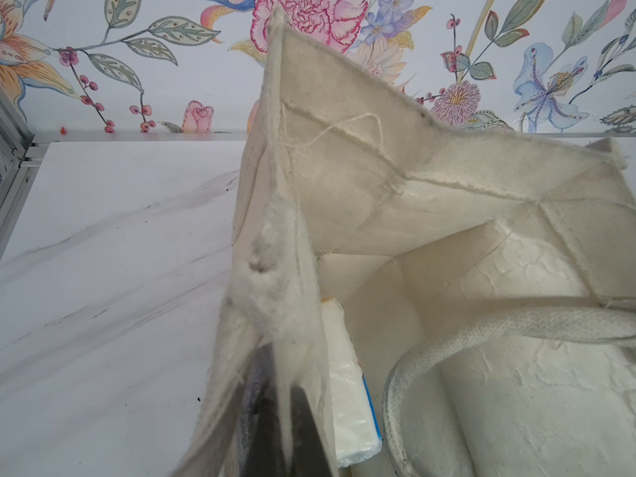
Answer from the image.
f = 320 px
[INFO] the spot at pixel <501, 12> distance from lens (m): 0.475
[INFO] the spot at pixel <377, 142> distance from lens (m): 0.146
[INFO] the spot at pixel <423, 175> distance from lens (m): 0.162
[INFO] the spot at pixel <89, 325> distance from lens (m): 0.317
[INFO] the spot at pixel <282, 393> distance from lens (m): 0.081
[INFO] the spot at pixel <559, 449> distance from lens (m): 0.184
